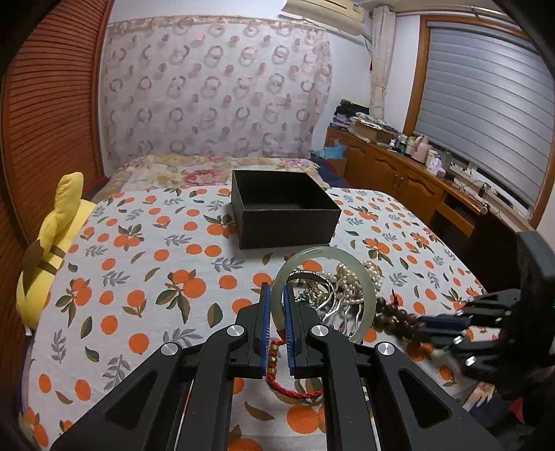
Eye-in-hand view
camera range to the spot at 333,268 ... 10.3 in
the spot at 246,408 vs the spot at 251,287 closest ... the spot at 246,408
farther target (the spot at 252,350, the spot at 440,192) ... the spot at 440,192
d(the spot at 247,115, the spot at 421,151) ... 64.7 in
camera depth of the spot at 247,115 ... 73.1 in
dist the spot at 246,408 to the spot at 333,268 ... 7.6 in
depth reading for the spot at 421,151 ... 54.2 in
estimated 3D distance, the spot at 251,287 to the spot at 440,192 ... 56.5 in
